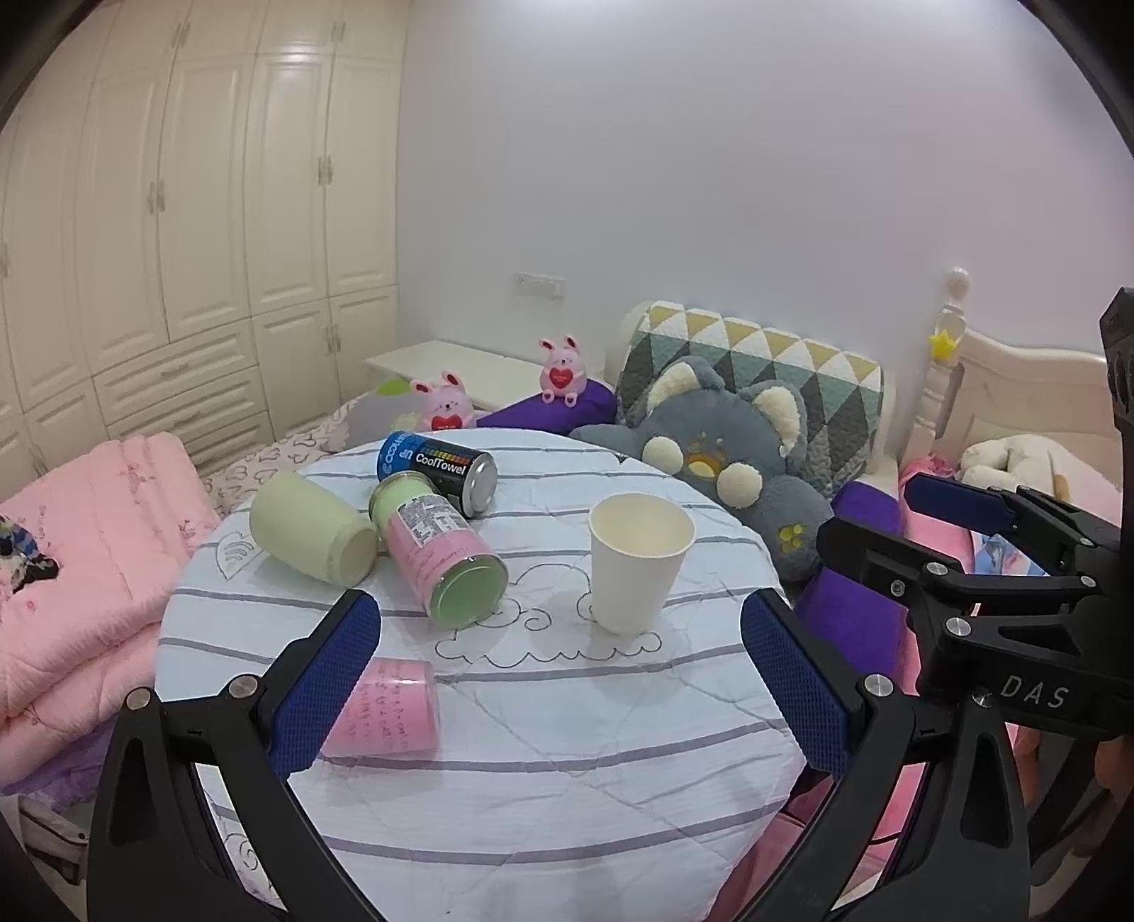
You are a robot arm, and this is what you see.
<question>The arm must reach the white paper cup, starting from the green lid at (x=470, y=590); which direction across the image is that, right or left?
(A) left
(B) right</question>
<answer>(B) right</answer>
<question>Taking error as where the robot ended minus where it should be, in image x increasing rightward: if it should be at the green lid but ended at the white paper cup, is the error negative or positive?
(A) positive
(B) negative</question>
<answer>(A) positive</answer>
